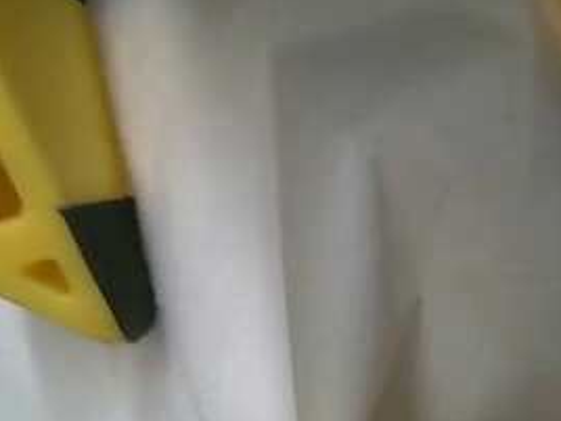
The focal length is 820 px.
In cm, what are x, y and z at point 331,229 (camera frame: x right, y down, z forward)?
(0.6, 0.2, 10.1)

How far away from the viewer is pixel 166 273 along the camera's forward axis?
0.383 feet

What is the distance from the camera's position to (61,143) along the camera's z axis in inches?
4.15

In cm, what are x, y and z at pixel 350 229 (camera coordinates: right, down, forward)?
(0.9, 0.2, 10.0)

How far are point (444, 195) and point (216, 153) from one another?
0.108 feet

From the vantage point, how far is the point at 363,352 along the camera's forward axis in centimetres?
9.0

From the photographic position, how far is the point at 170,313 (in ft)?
0.381

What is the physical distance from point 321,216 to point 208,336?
22 mm

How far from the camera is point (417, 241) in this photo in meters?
0.102

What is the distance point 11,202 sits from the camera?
0.373ft

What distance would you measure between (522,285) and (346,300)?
24mm

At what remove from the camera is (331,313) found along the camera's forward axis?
94 millimetres

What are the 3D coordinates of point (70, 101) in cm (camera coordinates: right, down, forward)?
(-2.9, -1.5, 11.3)

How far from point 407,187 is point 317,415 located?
0.033 metres

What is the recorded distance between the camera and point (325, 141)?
0.353ft

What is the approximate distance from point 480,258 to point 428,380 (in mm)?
16

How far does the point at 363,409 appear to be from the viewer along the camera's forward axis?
8.7 cm
